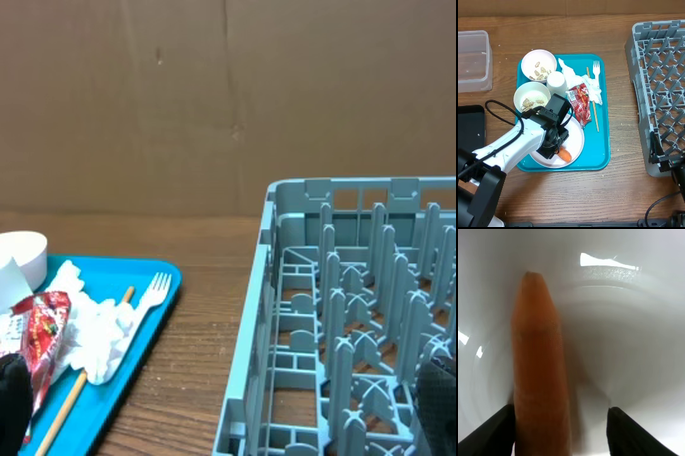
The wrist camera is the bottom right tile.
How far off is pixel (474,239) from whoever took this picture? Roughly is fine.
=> 62 mm
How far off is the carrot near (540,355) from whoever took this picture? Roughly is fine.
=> 74 mm
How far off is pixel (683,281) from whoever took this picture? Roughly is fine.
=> 78 mm
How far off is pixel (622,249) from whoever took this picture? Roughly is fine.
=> 70 mm
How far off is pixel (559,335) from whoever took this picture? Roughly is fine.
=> 77 mm
